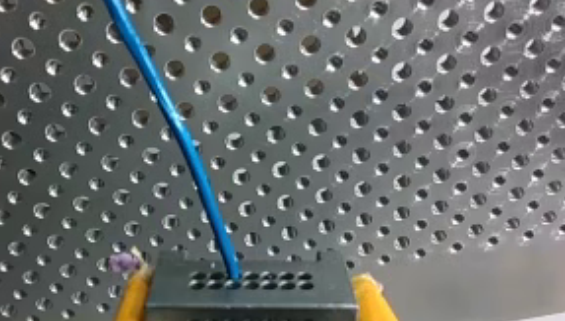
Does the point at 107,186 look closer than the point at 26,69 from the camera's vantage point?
No

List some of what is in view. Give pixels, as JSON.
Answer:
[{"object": "connector", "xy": [249, 298]}, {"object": "blue cable", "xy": [164, 99]}]

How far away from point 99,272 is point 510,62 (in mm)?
230

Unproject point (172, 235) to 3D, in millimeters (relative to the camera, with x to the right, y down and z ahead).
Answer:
(-58, 39, 306)

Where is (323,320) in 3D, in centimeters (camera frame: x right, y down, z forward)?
(0.9, 3.4, 12.7)

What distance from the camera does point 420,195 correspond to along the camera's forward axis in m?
0.32

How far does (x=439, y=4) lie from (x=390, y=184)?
0.295 ft

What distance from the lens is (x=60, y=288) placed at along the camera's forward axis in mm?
316

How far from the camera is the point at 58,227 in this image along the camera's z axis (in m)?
0.29

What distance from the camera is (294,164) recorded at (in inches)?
11.57

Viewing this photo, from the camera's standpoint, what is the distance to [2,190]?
0.28 meters

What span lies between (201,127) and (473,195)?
14.8cm

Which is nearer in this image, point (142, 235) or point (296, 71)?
point (296, 71)

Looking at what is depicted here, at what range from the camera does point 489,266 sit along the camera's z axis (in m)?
0.35

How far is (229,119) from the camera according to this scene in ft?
0.91

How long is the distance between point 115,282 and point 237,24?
0.16m

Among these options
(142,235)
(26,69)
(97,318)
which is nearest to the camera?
(26,69)

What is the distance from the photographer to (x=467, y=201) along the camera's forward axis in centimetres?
32.0
